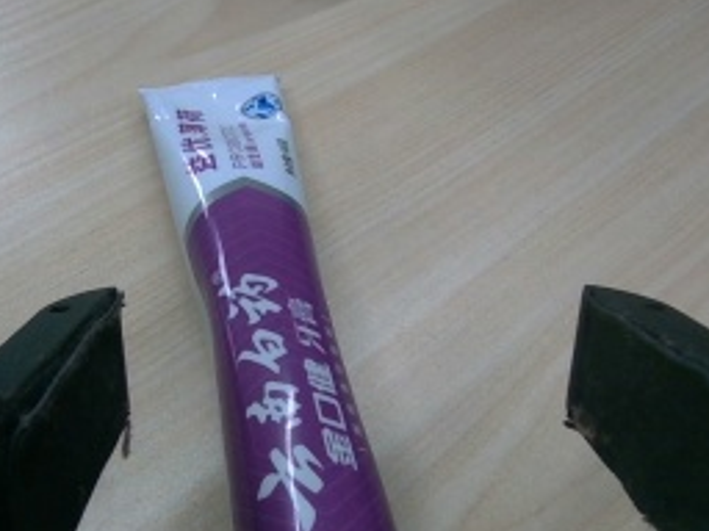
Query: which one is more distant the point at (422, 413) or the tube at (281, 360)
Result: The point at (422, 413).
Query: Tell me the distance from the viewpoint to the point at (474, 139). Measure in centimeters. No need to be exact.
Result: 20 cm.
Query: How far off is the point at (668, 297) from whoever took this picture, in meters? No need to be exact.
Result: 0.16 m.
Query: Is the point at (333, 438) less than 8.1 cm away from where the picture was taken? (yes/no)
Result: No.
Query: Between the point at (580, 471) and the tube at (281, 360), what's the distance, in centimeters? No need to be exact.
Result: 7 cm.
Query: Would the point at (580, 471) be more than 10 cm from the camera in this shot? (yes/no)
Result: Yes.
